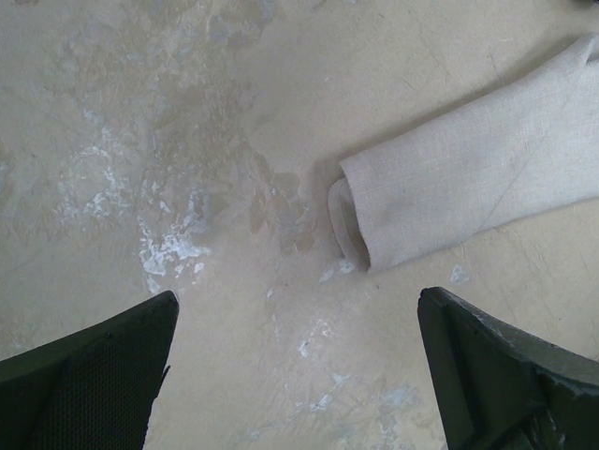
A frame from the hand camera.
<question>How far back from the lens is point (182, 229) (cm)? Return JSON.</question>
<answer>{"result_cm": 27.6}</answer>
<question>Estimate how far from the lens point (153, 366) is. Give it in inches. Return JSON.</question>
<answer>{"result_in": 5.1}</answer>
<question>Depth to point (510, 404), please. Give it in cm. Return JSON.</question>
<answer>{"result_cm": 8.7}</answer>
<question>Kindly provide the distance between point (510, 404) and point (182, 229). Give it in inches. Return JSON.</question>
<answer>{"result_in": 9.1}</answer>
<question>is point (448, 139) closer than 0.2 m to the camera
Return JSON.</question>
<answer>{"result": false}</answer>
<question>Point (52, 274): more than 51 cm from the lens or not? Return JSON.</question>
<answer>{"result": false}</answer>
